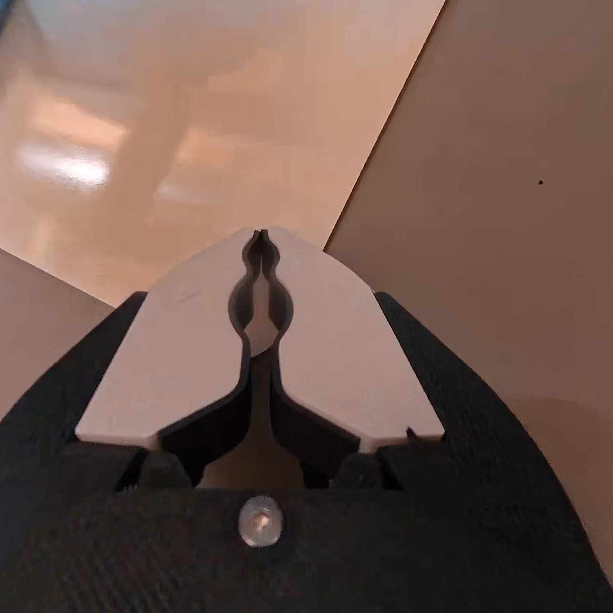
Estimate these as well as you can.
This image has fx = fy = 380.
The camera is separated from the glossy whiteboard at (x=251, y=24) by six inches.
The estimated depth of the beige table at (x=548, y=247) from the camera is six inches.
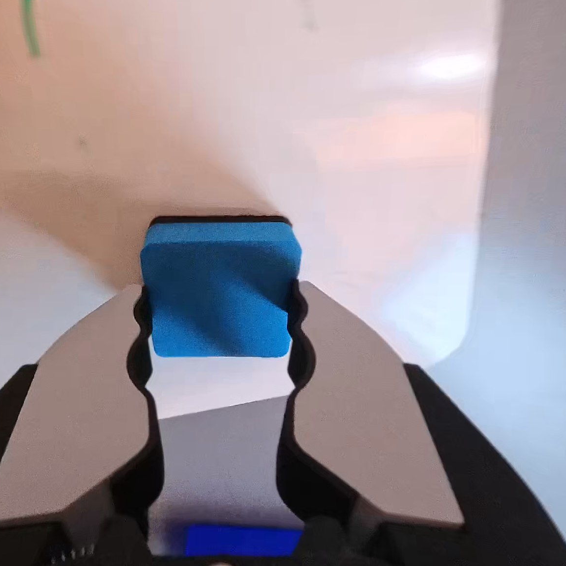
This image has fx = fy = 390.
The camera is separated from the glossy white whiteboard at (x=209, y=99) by five inches.
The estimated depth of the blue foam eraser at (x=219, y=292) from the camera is five inches.
